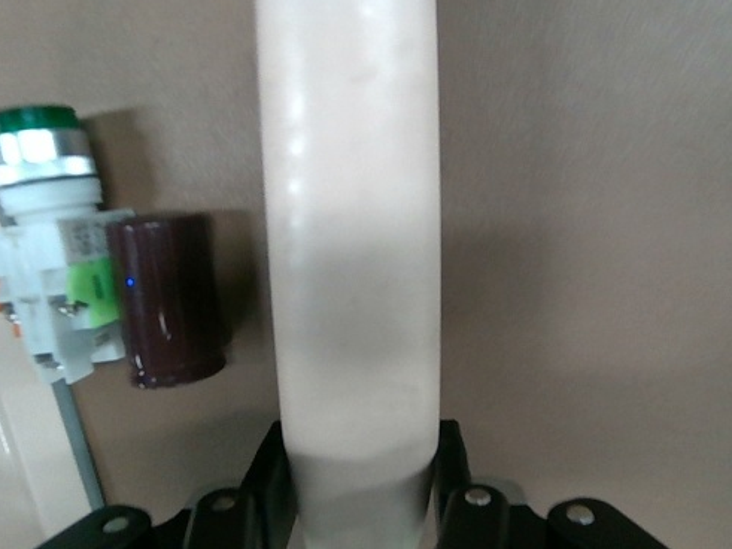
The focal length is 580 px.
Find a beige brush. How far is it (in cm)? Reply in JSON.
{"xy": [346, 178], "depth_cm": 11.6}
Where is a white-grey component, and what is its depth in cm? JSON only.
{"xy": [51, 254], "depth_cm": 15.7}
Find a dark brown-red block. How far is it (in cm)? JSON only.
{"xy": [169, 299], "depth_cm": 16.2}
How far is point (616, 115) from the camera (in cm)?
15.9
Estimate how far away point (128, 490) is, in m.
0.206
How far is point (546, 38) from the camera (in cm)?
16.0
